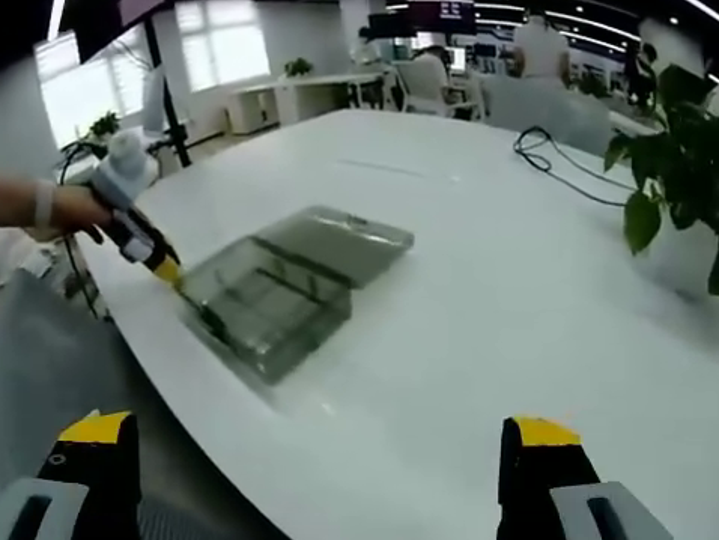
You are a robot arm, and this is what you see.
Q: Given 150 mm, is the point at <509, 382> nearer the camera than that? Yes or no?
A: No.
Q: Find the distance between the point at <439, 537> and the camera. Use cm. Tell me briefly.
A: Along the camera's viewing axis, the point at <439, 537> is 15.0 cm out.
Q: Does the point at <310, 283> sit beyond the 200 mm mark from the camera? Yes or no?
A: Yes.
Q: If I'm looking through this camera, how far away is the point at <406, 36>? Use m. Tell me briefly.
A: The camera sees the point at <406, 36> at a depth of 2.961 m.
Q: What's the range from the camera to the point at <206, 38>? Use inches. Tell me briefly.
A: From the lens, the point at <206, 38> is about 139.8 in away.
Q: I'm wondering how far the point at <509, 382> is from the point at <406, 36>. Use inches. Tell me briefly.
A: As the crow flies, the point at <406, 36> to the point at <509, 382> is 155.0 in.
